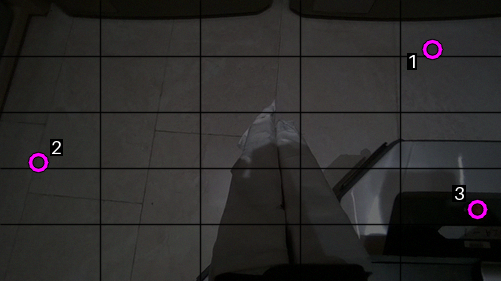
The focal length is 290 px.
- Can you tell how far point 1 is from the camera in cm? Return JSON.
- {"result_cm": 84.9}
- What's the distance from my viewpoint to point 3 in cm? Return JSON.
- {"result_cm": 49.4}
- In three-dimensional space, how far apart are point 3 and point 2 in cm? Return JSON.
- {"result_cm": 107.6}
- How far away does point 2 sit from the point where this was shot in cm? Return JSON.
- {"result_cm": 83.6}
